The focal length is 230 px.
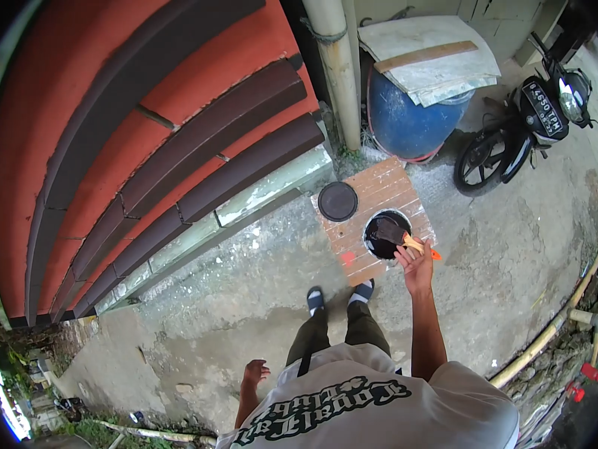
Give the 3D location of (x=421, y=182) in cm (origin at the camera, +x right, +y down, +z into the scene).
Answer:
(80.5, -27.7, 134.2)

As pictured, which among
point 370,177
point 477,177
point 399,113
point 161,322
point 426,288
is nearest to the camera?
point 426,288

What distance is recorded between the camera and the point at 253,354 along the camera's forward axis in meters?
1.519

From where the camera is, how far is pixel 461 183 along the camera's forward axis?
1142mm

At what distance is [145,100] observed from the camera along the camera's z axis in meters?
0.289

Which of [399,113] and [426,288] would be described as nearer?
[426,288]

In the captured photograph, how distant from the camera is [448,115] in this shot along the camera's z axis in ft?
2.307

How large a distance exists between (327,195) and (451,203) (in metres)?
0.919

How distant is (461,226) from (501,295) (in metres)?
0.664

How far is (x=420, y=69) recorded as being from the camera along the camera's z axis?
1.878 ft

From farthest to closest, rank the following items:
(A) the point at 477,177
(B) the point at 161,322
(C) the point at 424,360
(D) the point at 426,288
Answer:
(B) the point at 161,322 > (A) the point at 477,177 > (D) the point at 426,288 > (C) the point at 424,360

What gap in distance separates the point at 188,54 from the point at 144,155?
349 mm

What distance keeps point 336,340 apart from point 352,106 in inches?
54.93

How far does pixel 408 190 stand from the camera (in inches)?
37.10

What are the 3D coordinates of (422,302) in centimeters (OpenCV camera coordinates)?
(30.0, 19.0, 47.9)

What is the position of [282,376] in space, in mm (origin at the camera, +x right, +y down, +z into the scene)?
(-47, 428, 546)

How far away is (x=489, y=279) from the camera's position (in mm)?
1202

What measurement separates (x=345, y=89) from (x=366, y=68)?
38.6 cm

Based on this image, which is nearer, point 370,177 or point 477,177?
point 370,177

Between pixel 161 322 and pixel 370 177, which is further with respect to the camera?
pixel 161 322

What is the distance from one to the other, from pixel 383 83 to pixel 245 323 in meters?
1.723

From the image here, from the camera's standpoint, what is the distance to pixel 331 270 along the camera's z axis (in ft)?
4.786

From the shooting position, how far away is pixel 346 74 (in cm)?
60.2
